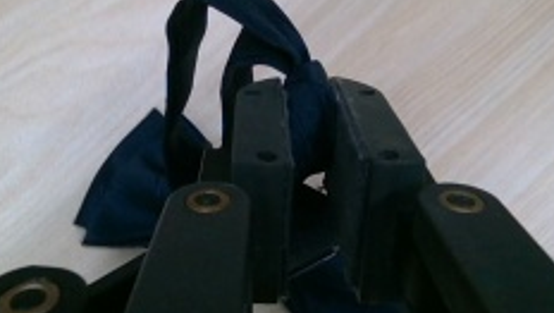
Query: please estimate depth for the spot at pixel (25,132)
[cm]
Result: About 18.2 centimetres.
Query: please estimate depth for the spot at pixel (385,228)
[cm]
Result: About 8.6 centimetres.
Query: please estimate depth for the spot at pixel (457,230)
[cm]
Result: About 7.1 centimetres.
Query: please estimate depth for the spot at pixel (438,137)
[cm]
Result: About 18.9 centimetres.
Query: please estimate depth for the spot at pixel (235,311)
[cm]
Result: About 5.7 centimetres.
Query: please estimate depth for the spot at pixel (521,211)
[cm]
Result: About 18.5 centimetres.
